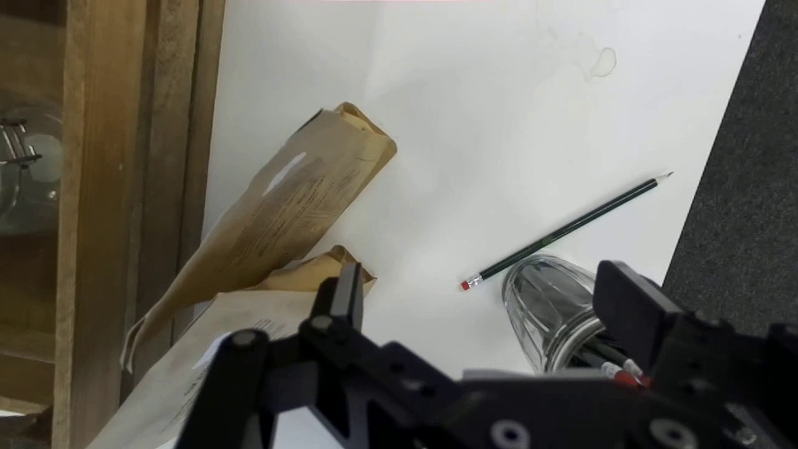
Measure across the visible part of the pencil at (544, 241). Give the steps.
True size ≈ 19.1 cm
Edge pixels: (462, 287), (672, 171)
Size in the image = sqrt((672 - 462)^2 + (287 - 171)^2) = 240 px
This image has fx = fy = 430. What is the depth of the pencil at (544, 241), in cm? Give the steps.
Depth = focal length * true size / size in the image = 430 * 19.1 / 240 = 34.2 cm
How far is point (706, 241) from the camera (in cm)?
111.3
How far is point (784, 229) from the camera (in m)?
1.106
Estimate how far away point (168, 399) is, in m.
0.199
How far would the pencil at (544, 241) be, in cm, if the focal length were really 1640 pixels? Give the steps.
Depth = focal length * true size / size in the image = 1640 * 19.1 / 240 = 130.5 cm
